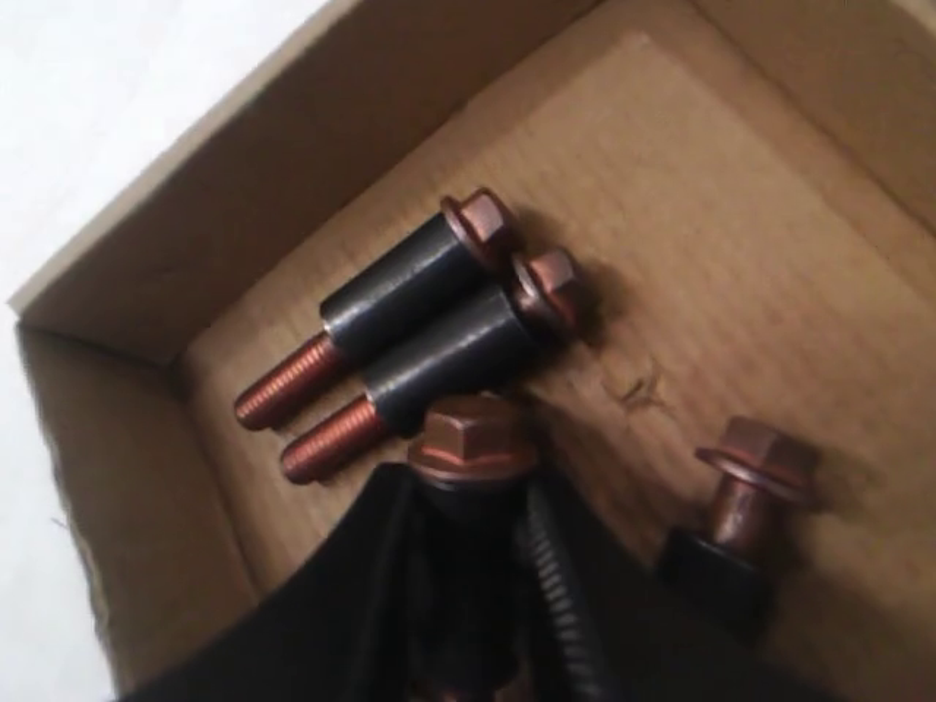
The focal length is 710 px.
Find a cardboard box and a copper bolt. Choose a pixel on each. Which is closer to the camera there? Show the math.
Cardboard box: pixel (729, 154), depth ≈ 14.2 cm
Copper bolt: pixel (768, 467), depth ≈ 11.3 cm
Compare the depths: 11.3 < 14.2
Answer: copper bolt
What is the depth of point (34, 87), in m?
0.230
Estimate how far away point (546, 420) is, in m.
0.143
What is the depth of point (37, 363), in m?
0.149
